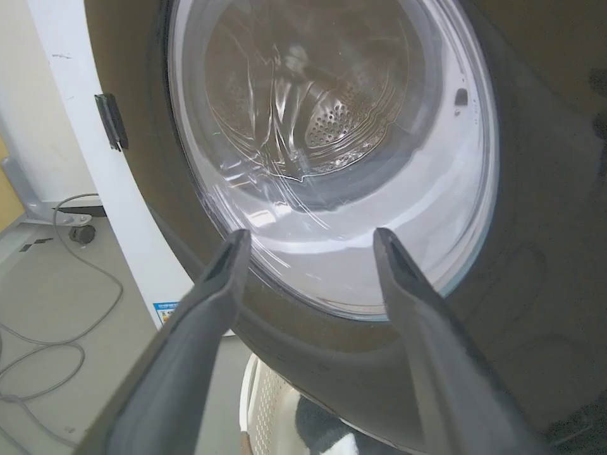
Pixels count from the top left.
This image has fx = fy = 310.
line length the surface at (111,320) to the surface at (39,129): 60 centimetres.
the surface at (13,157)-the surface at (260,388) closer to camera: The surface at (260,388).
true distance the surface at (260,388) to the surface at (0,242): 92 centimetres.
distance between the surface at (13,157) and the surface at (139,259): 72 centimetres.
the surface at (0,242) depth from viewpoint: 87 centimetres.
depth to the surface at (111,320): 70 centimetres.
